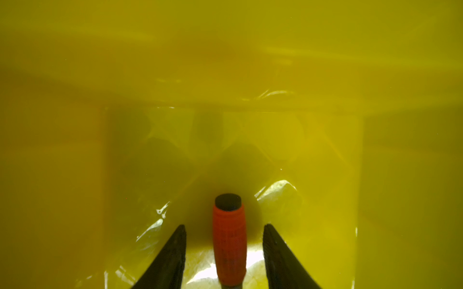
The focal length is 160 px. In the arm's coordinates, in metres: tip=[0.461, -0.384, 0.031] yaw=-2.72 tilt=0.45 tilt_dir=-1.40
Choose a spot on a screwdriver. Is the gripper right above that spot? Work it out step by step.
Screwdriver: pixel (229, 240)
Where the gripper would land: (225, 235)
Gap right in the picture ≈ 0.000 m
Gap up in the picture ≈ 0.003 m
Picture right, in the arm's axes = (cos(yaw), sin(yaw)) = (cos(-2.72), sin(-2.72)) = (-0.912, -0.409)
Picture up, in the arm's axes = (-sin(yaw), cos(yaw)) = (0.409, -0.912)
Move = gap right * picture right + gap up * picture up = 0.000 * (-0.912, -0.409) + 0.003 * (0.409, -0.912) = (0.001, -0.003) m
New position = tip + move = (0.461, -0.384) + (0.001, -0.003) = (0.462, -0.387) m
Length of the move = sqrt(0.001^2 + (-0.003)^2) = 0.003 m
Lined up (within 0.02 m)? 0.003 < 0.02, so yes
